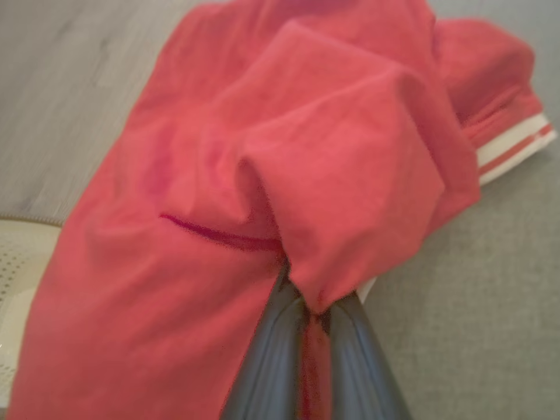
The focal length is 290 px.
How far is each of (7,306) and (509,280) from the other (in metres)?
0.726

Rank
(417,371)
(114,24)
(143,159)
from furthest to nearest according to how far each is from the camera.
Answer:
(114,24)
(143,159)
(417,371)

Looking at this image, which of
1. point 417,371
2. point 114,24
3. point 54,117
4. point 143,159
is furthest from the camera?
point 114,24

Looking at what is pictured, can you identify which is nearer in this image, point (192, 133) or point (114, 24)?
point (192, 133)

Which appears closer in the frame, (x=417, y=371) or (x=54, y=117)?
(x=417, y=371)

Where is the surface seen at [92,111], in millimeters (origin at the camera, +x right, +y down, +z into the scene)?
(-463, -245, 756)

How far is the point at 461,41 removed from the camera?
101mm

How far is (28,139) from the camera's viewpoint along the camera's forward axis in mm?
741

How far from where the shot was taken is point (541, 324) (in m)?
0.093

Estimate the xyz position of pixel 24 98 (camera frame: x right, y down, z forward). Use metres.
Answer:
(-0.669, -0.292, 0.801)

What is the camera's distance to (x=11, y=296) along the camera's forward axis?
534 millimetres

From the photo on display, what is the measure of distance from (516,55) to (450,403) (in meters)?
0.130

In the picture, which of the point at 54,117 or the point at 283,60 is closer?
the point at 283,60

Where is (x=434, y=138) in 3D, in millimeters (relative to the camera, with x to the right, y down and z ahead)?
(54, -25, 95)

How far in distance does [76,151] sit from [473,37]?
819 mm

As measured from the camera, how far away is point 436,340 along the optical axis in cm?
9.8

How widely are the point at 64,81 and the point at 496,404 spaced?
105.4 cm

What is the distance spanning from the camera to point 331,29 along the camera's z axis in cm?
11.5

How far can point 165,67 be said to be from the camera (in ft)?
0.477

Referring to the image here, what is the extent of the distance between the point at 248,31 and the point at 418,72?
0.078m

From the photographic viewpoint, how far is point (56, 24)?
3.015 ft

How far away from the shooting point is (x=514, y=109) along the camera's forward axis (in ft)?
0.353

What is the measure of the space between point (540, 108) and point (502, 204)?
50 millimetres
